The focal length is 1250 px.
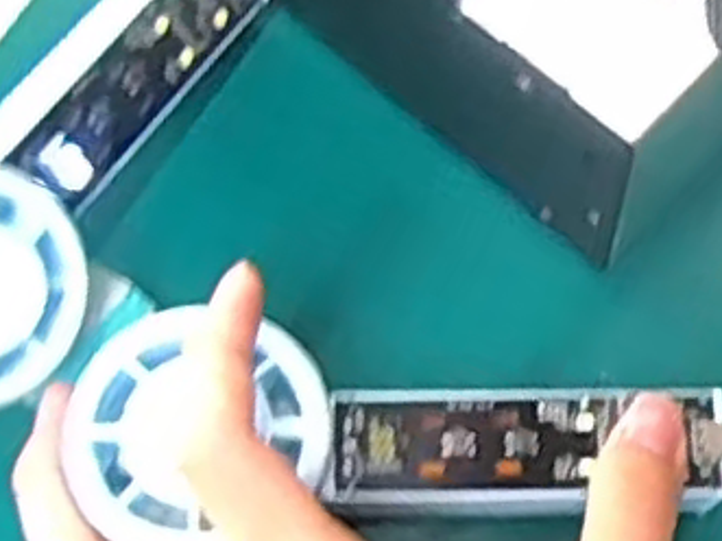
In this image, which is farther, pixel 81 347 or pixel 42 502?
pixel 81 347

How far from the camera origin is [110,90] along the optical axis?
34.1cm

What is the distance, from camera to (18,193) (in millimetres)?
312

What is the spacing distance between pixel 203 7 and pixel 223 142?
0.041 m

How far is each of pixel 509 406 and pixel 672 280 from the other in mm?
75

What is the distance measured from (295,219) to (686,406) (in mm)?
132

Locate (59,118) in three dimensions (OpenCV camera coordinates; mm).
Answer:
(-76, -38, 331)

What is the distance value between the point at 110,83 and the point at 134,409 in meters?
0.100

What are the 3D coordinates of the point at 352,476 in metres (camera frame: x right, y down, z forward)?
(-0.002, 0.048, 0.293)

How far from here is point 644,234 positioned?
0.347 meters

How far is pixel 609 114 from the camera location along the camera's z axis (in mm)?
272

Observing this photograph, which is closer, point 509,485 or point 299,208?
point 509,485

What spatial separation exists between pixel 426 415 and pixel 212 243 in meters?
0.102

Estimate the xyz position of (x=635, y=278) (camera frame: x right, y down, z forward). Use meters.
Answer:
(0.076, 0.002, 0.342)

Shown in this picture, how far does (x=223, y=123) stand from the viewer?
1.257 ft

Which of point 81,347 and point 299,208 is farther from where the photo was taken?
point 299,208

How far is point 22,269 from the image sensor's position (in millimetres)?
311

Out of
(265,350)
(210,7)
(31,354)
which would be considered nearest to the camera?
(265,350)

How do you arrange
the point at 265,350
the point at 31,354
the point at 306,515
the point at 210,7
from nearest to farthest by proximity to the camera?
the point at 306,515, the point at 265,350, the point at 31,354, the point at 210,7

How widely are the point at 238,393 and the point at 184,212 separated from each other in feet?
0.415

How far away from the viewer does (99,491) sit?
0.276 m

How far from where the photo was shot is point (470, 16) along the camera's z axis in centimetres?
28.5

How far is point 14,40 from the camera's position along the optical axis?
39.1 cm
